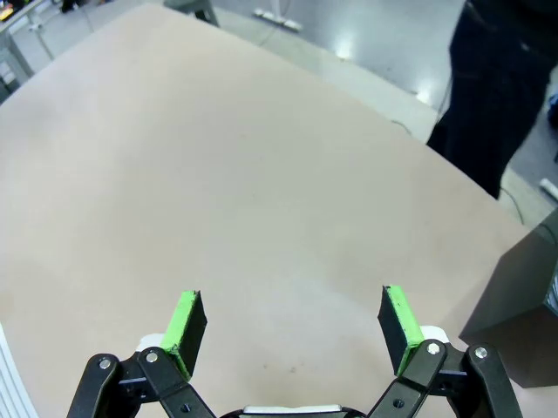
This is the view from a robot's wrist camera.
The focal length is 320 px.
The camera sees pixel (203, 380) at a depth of 273mm.
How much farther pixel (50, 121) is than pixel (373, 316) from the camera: 201mm.
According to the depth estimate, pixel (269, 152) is 393mm from the camera.
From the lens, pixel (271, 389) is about 265mm away.
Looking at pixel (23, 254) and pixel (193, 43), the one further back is pixel (193, 43).
